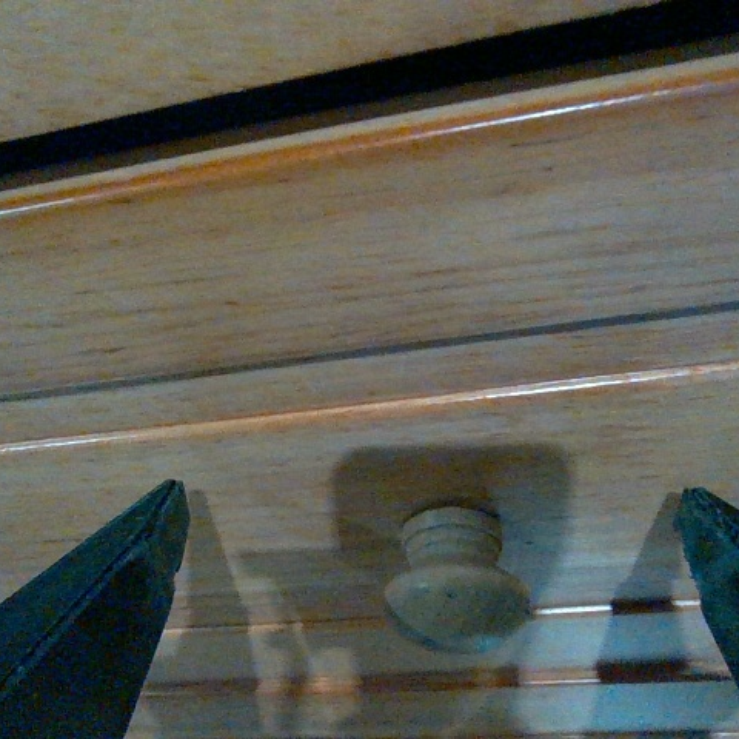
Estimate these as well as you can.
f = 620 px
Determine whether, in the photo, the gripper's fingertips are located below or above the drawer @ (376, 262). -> Below.
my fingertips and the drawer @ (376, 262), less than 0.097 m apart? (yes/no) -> Yes.
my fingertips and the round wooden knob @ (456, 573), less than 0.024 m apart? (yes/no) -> Yes.
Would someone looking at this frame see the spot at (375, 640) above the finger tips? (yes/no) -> No.
